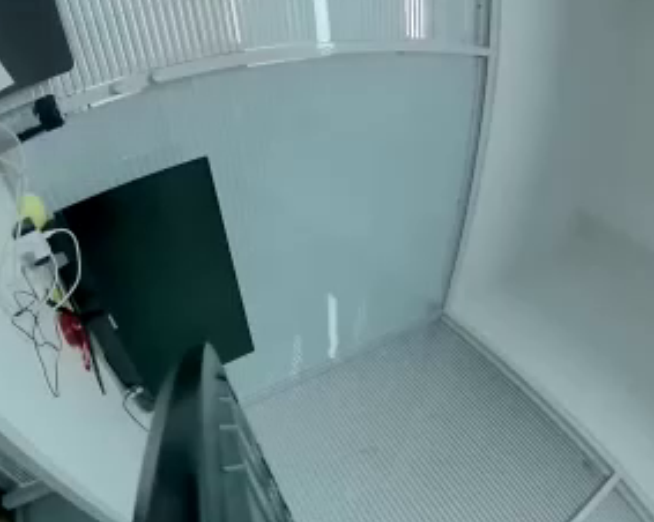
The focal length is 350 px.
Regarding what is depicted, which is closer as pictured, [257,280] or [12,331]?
[12,331]

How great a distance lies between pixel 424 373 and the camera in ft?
5.548

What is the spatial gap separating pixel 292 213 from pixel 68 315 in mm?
750

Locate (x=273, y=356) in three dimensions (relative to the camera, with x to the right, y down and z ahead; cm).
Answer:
(-22.2, 40.5, 144.4)

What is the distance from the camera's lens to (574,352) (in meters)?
1.780

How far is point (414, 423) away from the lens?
1.446 m

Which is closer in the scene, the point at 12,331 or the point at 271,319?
the point at 12,331

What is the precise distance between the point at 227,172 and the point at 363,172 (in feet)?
1.608

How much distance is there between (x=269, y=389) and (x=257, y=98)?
1.180 metres

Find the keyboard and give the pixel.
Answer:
(202, 511)

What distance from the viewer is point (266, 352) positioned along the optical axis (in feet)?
4.598

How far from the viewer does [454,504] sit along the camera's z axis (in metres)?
1.143

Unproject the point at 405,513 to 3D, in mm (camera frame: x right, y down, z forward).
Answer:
(342, 926, 1103)

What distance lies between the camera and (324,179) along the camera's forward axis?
3.916ft

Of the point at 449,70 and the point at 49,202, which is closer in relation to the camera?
the point at 49,202

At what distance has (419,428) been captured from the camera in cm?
142.6

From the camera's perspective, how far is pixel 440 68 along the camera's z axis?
4.105ft

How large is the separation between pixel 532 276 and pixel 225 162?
77.40 inches
